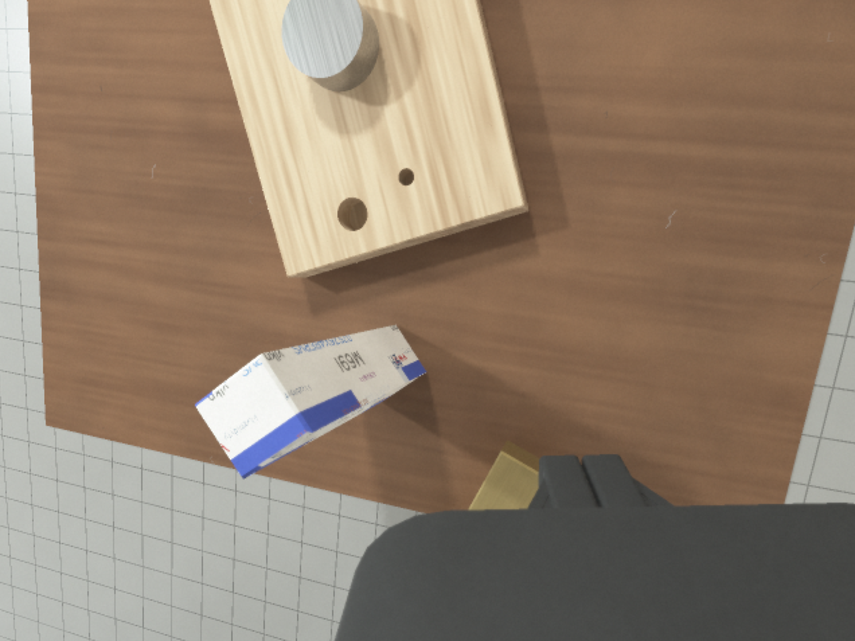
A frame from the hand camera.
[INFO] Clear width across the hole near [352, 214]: 0.5 inches
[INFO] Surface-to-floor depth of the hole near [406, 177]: 0.3 inches
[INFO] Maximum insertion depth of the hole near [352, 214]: 0.4 inches
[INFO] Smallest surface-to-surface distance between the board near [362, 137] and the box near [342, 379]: 1.1 inches
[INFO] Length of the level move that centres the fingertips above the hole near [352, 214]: 4.7 inches
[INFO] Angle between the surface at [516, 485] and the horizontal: 0°
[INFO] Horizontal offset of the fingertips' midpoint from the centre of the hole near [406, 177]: 4.5 inches
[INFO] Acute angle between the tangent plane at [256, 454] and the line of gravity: 90°
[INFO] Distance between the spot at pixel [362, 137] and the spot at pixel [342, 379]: 3.6 inches
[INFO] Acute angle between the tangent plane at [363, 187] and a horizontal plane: 0°
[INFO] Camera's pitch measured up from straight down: 19°
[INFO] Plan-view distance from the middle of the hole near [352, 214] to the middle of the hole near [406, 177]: 1.0 inches
